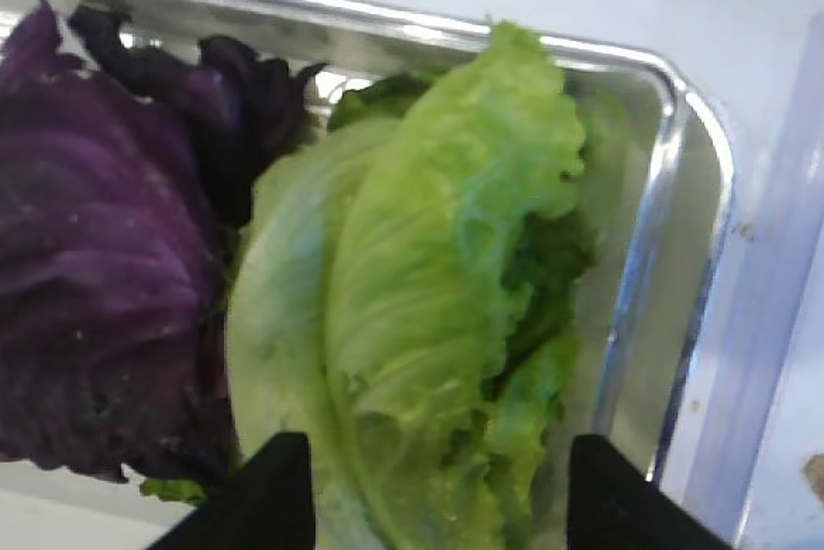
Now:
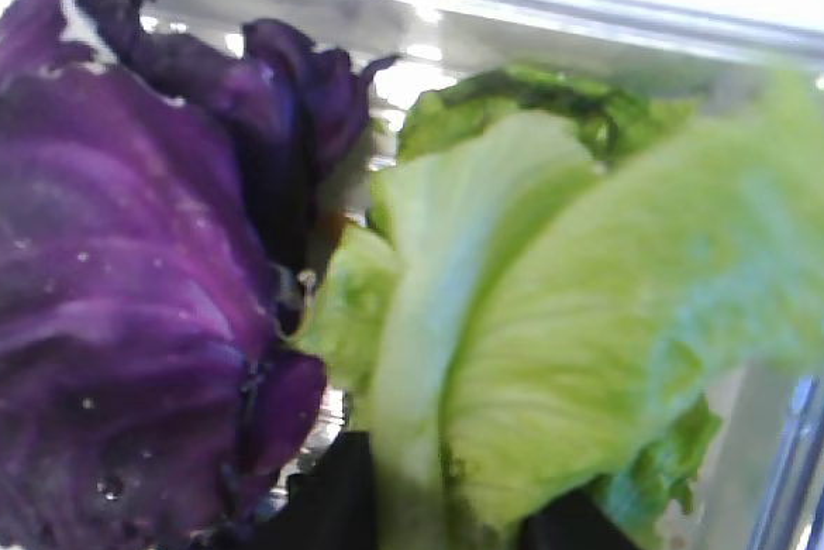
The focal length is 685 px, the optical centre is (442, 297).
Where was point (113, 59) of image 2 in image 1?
[97, 68]
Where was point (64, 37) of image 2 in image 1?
[59, 51]
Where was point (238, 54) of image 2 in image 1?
[196, 63]
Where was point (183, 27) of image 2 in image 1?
[159, 43]
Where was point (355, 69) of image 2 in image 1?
[292, 74]
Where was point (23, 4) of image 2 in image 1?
[27, 26]
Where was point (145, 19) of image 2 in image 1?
[124, 36]
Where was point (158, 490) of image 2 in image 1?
[134, 405]
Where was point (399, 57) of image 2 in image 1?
[327, 64]
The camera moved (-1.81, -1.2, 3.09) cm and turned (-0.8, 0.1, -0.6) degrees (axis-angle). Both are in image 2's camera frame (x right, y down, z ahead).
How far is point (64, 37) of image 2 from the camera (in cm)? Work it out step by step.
Same point in image 1: (59, 51)
Lens distortion: small
Corrected for the turn = (59, 51) rotated by (0.8, -0.1, 0.6) degrees = (58, 36)
Disparity in x = 58 - 64 = -6 px, too small to triangulate
Depth ≈ 11.4 cm
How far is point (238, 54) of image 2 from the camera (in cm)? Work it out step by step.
Same point in image 1: (196, 63)
Lens distortion: small
Corrected for the turn = (196, 63) rotated by (0.8, -0.1, 0.6) degrees = (196, 50)
Disparity in x = 196 - 238 = -42 px
Pixels from centre = 196 - 442 = -246 px
Depth = (focal length × move right - pixels from centre × move ahead) / disparity = (685 × (-1.81) - (-246) × 3.09) / (-42) = (-1239.85 - (-760.14)) / (-42) = -479.71 / (-42) = 11.4 cm
